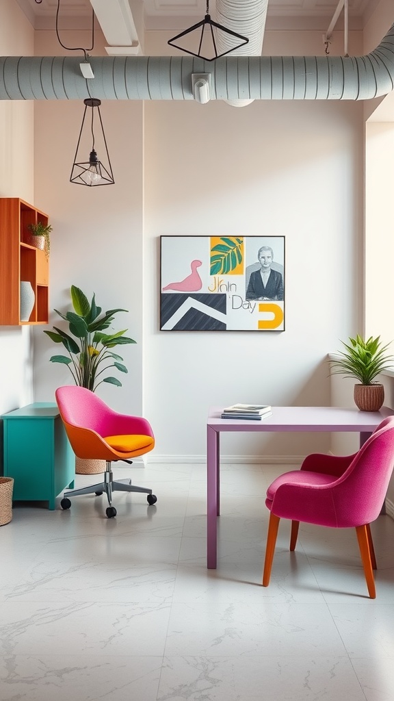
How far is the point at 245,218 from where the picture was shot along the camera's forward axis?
5.78 meters

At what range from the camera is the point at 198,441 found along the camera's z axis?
589cm

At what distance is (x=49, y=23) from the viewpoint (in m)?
5.63

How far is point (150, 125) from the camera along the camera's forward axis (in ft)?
18.9

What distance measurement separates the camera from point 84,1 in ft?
17.6

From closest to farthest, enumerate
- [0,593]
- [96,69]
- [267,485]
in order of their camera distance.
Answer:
[0,593], [96,69], [267,485]

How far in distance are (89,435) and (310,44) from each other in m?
4.08

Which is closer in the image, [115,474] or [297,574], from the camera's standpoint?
[297,574]

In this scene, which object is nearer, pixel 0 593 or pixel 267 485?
pixel 0 593

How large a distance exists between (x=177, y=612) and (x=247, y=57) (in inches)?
124

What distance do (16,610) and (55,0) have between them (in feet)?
16.0

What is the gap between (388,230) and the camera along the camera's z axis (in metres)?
5.67

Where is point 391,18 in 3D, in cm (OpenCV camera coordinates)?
(148, -253, 478)

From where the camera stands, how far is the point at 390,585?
10.1 feet

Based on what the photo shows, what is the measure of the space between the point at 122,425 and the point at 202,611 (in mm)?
2154

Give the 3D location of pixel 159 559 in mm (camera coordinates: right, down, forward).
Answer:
(-204, 1143, 3436)

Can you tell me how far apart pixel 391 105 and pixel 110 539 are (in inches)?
157

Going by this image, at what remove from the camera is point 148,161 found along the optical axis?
5.78 metres

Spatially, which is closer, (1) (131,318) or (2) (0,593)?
(2) (0,593)

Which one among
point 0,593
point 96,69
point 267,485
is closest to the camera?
point 0,593

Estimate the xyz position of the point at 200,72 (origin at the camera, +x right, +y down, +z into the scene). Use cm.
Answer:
(2, -165, 374)

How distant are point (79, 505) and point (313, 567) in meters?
1.87

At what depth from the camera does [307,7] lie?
5500 mm
